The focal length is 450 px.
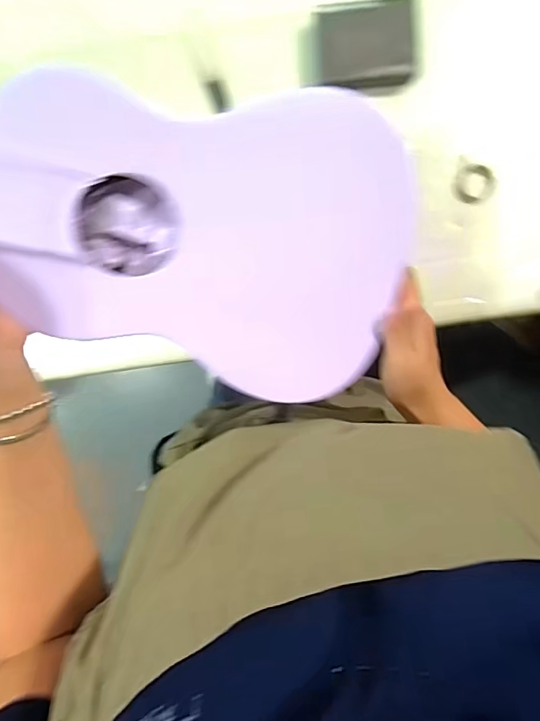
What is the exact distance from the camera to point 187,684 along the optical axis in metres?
0.16

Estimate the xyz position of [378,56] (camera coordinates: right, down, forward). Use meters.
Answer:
(0.104, -0.289, 0.425)

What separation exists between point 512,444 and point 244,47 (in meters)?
0.44

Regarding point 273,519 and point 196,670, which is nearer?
point 196,670

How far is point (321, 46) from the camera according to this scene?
1.423 feet

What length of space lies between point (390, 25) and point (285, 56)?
101 mm

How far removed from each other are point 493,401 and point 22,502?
1219mm

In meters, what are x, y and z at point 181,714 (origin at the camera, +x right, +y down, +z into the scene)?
(-0.030, 0.120, 0.151)

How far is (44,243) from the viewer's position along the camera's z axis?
25.7 cm

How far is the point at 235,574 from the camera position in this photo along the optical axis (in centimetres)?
18.4

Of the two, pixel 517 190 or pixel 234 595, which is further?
pixel 517 190

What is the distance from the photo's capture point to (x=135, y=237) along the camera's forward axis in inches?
11.21

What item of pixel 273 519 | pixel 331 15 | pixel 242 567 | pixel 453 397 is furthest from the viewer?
pixel 331 15

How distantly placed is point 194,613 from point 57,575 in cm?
16.3

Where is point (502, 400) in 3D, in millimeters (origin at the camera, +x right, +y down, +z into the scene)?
(632, 110, 1209)

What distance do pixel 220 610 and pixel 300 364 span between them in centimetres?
19.9

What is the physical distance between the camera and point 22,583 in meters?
0.28

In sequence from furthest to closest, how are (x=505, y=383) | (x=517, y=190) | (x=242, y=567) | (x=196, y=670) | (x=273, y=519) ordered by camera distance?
(x=505, y=383) → (x=517, y=190) → (x=273, y=519) → (x=242, y=567) → (x=196, y=670)

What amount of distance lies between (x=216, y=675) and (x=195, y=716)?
1.3 cm

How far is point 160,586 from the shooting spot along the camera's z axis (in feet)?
0.62

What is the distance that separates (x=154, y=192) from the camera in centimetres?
27.1

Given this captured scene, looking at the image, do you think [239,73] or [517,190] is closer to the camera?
[239,73]

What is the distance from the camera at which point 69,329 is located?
10.80 inches
